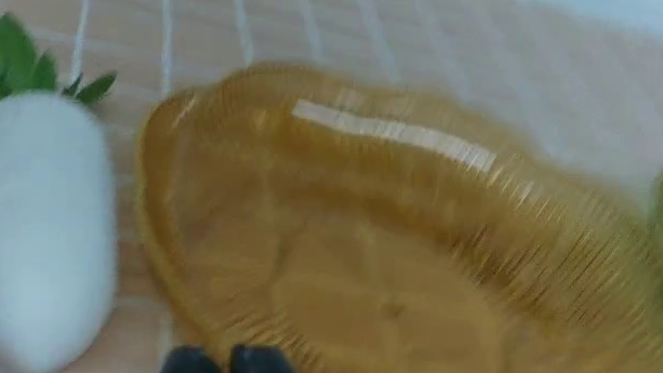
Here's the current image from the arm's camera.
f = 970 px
Input: For this image, determine the depth of the spot at pixel (332,368).
Output: 14.5 in
Input: Estimate, in the real 3D scene, the distance from the spot at pixel (211,205) to the spot at pixel (399,343).
Output: 3.7 in
Input: Checking: how far is the spot at pixel (392,328) from the spot at pixel (592,120)?
Output: 12.2 in
Input: Depth to the spot at pixel (399,343), please.
Output: 15.6 in
Input: Length of the straight line joining the spot at pixel (304,41) and the spot at pixel (332,368)?
Output: 10.9 in
Input: For this image, is the spot at pixel (211,205) less than 10 in away from the camera?
Output: nope
Input: Given the spot at pixel (592,120) and the spot at pixel (54,70), return the one closer to the camera.
Output: the spot at pixel (54,70)
